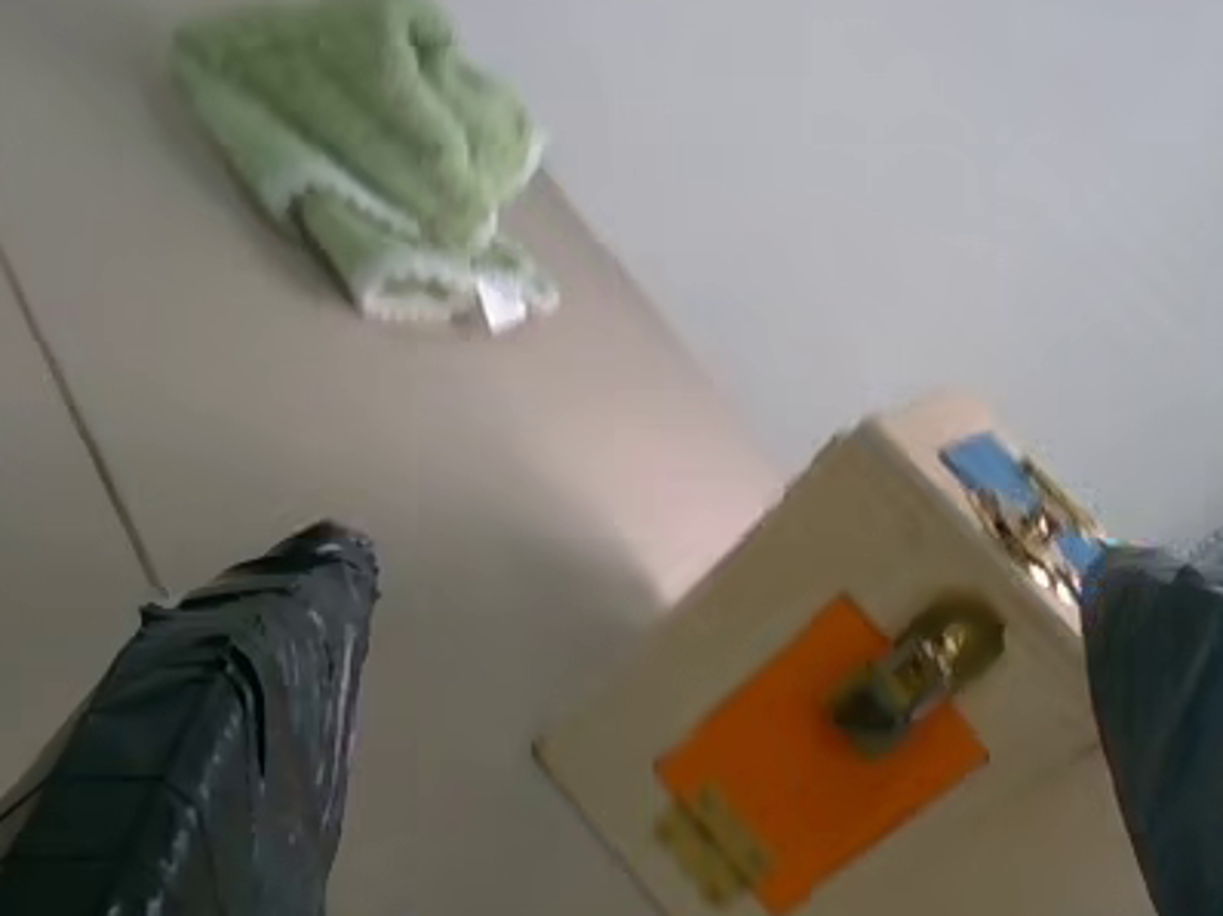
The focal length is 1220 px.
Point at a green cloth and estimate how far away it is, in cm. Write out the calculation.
Pixel: (345, 106)
Opposite edges: (259, 7), (531, 312)
Size in pixels = √((531 − 259)² + (312 − 7)²) = 409 px
Real size ≈ 14.8 cm
Distance from the camera = focal length × real size ÷ size in pixels = 1220 × 14.8 ÷ 409 = 44.1 cm
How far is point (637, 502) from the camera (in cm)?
48.6
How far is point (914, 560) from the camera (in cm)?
27.1
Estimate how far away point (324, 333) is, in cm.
41.4
